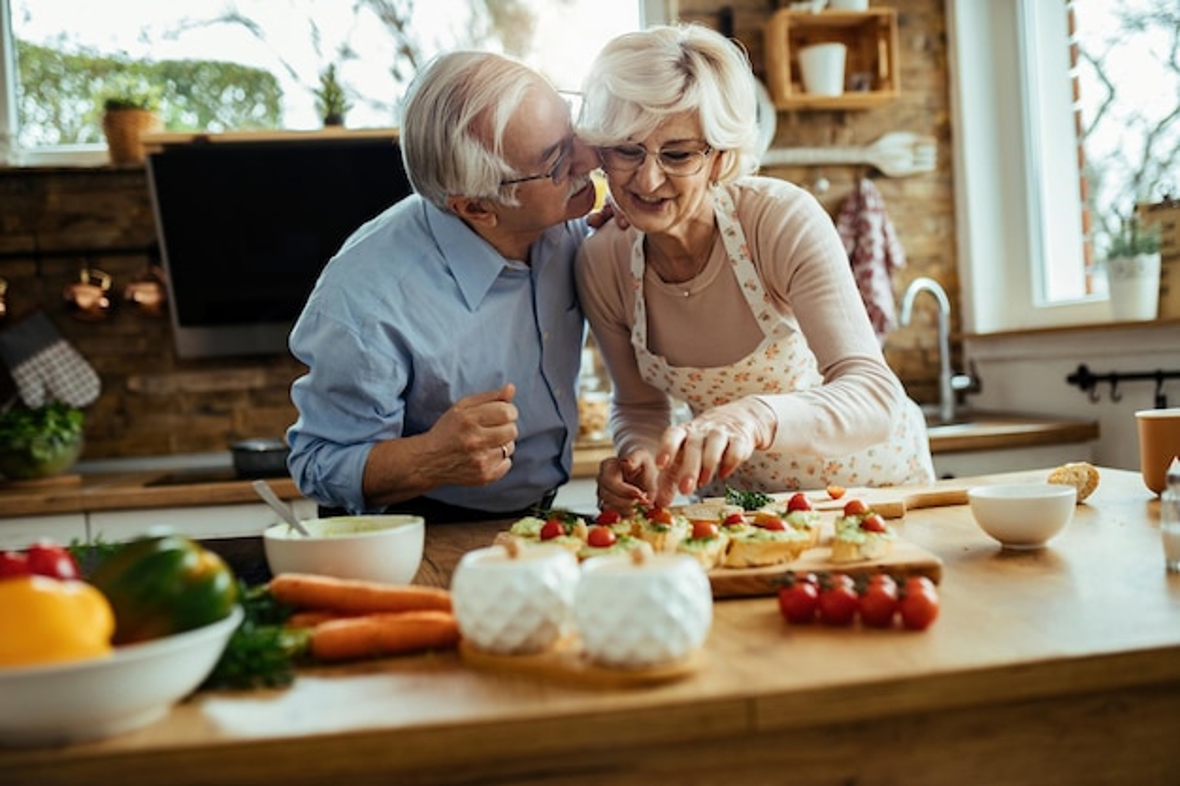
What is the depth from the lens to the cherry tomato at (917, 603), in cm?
104.3
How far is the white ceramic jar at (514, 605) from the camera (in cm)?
99.9
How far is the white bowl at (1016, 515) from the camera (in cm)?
139.1
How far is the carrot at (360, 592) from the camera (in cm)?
114.5
